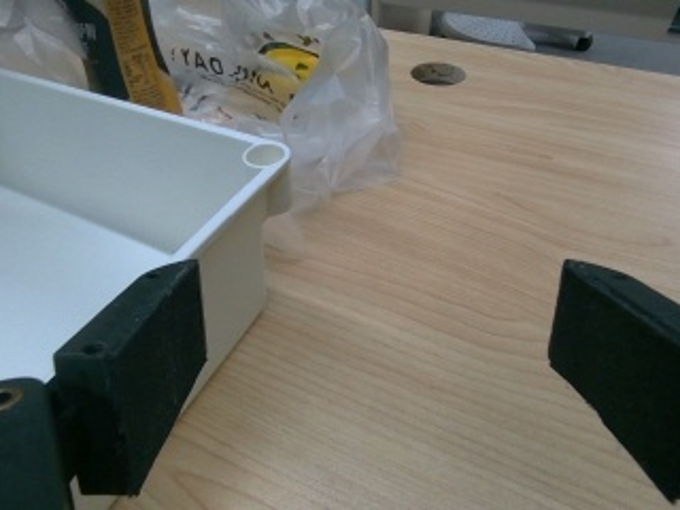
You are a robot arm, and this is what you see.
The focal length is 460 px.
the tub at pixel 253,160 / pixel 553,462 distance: 16.7 cm
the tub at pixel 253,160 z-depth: 18.7 cm
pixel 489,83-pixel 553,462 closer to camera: pixel 553,462
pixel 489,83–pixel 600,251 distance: 20.9 cm
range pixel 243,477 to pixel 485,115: 31.1 cm
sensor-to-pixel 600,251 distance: 25.7 cm
